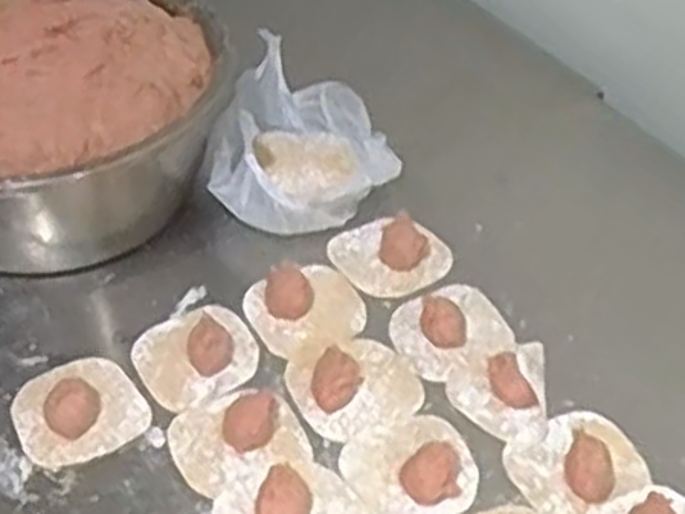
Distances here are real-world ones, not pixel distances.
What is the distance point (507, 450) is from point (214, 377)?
0.623 feet

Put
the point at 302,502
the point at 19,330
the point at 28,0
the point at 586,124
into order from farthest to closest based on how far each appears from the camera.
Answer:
the point at 586,124 > the point at 28,0 > the point at 19,330 > the point at 302,502

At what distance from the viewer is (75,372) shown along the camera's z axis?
64.3cm

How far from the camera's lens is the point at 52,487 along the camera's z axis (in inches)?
23.56

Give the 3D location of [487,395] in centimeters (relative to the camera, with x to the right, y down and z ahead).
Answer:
(9.2, 8.8, 65.3)

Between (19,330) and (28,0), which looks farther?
(28,0)

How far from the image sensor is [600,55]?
0.923 meters

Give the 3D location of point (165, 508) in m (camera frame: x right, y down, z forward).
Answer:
(-0.103, 0.146, 0.588)

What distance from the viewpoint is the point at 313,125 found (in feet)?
2.664

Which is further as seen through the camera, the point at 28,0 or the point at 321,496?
the point at 28,0

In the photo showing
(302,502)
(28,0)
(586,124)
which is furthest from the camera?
(586,124)

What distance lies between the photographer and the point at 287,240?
2.438 feet

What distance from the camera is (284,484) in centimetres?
57.8

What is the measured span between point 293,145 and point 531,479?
32.1 cm

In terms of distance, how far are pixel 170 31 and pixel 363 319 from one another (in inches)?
10.55

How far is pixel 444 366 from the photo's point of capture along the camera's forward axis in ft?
2.193

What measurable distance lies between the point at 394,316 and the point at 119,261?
0.205m

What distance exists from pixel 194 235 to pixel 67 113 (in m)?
0.126

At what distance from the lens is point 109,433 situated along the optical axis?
622 mm

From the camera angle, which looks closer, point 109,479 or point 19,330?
point 109,479

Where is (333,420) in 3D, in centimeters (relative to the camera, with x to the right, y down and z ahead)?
(-0.6, 10.2, 63.5)

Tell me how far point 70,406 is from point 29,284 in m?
0.143

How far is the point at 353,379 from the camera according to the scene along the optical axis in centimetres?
64.1
